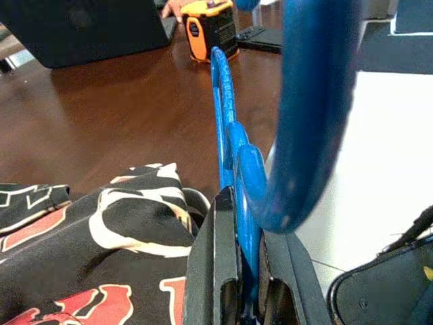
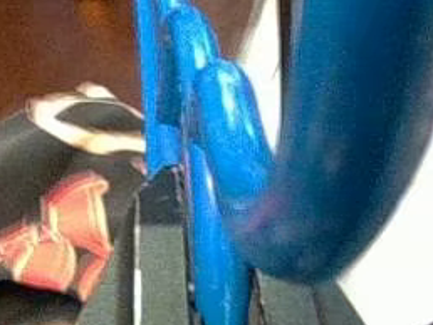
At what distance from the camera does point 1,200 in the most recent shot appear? That's 26.8cm.
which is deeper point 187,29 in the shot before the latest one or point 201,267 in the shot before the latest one point 187,29 in the shot before the latest one
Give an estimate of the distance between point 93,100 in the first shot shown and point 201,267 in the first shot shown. Close to 43.9cm.
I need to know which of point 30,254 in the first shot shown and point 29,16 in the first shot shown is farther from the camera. That would be point 29,16 in the first shot shown.
